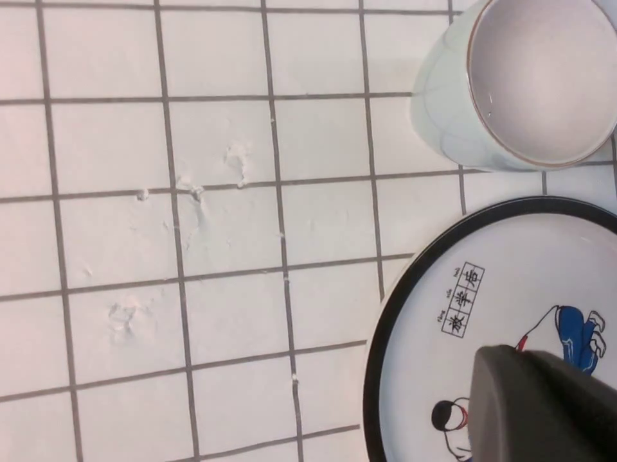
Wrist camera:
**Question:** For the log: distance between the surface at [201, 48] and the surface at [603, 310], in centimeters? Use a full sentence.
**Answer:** Measured in 3D, the distance from the surface at [201, 48] to the surface at [603, 310] is 24.2 cm.

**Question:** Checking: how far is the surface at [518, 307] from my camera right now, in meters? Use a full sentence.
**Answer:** In this image, the depth of the surface at [518, 307] is roughly 0.297 m.

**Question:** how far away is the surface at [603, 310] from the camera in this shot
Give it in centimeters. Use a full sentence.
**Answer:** The distance from the camera to the surface at [603, 310] is 31.0 cm.

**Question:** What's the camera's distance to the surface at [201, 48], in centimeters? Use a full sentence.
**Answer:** From the lens, the surface at [201, 48] is about 25.7 cm away.

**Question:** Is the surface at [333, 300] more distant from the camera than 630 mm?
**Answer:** nope

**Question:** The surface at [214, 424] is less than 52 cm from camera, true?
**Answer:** yep

